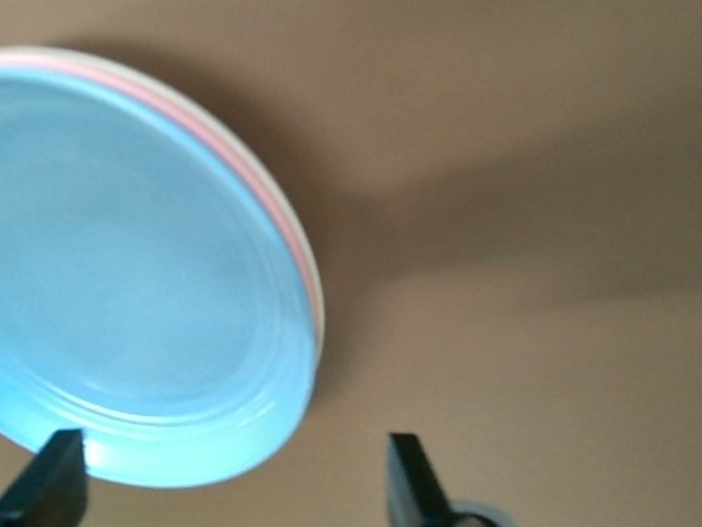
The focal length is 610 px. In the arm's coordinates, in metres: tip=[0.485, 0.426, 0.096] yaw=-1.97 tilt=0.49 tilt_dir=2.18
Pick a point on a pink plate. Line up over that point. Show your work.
Pink plate: at (288, 230)
Where the gripper would land: (299, 311)
Error right in the picture ~ -0.004 m
Error up in the picture ~ 0.032 m
Picture right, in the arm's axes = (cos(yaw), sin(yaw)) = (cos(-1.97), sin(-1.97)) = (-0.389, -0.921)
Picture up, in the arm's axes = (-sin(yaw), cos(yaw)) = (0.921, -0.389)
Move = error right * picture right + error up * picture up = -0.004 * (-0.389, -0.921) + 0.032 * (0.921, -0.389) = (0.031, -0.009) m
Goal = tip + move = (0.485, 0.426) + (0.031, -0.009) = (0.516, 0.417) m
Length of the move = sqrt(0.031**2 + (-0.009)**2) = 0.032 m
Lined up to begin with (within 0.02 m)? 0.032 >= 0.02, so no
